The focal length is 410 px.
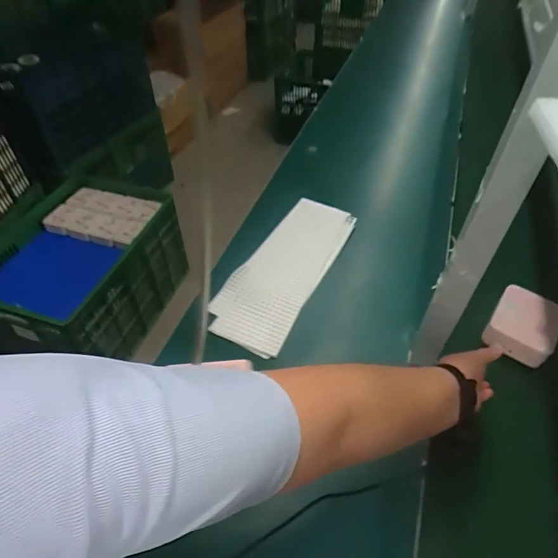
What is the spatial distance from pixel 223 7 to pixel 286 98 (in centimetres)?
52.1

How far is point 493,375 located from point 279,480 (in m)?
0.515

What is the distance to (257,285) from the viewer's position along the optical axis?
2.533 ft

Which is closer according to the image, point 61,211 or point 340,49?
point 61,211

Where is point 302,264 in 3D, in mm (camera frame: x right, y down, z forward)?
(47, -29, 804)

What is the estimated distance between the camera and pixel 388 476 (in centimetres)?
44.2

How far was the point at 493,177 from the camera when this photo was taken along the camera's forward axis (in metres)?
0.406

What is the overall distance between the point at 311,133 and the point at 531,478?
0.876 meters

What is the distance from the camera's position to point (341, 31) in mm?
2057

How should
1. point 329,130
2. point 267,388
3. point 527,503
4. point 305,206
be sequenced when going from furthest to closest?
point 329,130, point 305,206, point 527,503, point 267,388

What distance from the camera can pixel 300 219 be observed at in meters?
0.878

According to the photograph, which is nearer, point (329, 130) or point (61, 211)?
point (329, 130)

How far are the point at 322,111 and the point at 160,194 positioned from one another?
2.379 ft

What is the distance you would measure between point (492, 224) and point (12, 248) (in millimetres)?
1536

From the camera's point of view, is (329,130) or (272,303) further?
(329,130)

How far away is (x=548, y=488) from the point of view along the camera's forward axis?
580mm

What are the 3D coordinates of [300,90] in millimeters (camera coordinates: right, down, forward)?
(104, -924, 1996)

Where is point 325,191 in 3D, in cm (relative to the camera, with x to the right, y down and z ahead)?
(13.1, -24.6, 114.1)

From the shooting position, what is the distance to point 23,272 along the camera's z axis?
57.21 inches

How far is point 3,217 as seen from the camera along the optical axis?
1.419 m

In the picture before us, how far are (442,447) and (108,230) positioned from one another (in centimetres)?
127.4

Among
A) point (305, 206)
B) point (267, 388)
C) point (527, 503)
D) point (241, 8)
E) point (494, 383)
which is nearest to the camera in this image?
point (267, 388)

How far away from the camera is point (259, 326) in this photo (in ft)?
2.394
